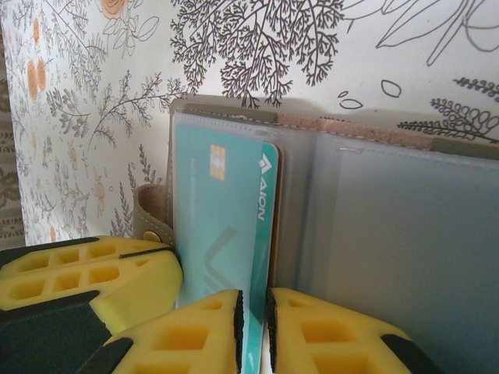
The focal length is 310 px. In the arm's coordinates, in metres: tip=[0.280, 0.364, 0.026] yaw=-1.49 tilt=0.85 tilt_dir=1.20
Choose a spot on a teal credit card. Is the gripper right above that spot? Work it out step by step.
Teal credit card: at (226, 171)
Where the gripper would land: (259, 300)
Error right in the image ≈ -0.012 m
Error up in the image ≈ 0.040 m
Image right, in the arm's axes = (cos(yaw), sin(yaw)) = (cos(-1.49), sin(-1.49)) = (0.081, -0.997)
Image up, in the arm's axes = (-sin(yaw), cos(yaw)) = (0.997, 0.081)
Move = error right * image right + error up * image up = -0.012 * (0.081, -0.997) + 0.040 * (0.997, 0.081) = (0.039, 0.015) m
New position = tip + move = (0.280, 0.364) + (0.039, 0.015) = (0.319, 0.379) m
Distance to move = sqrt(0.039^2 + 0.015^2) = 0.042 m
Lined up (within 0.02 m)? 0.042 >= 0.02, so no
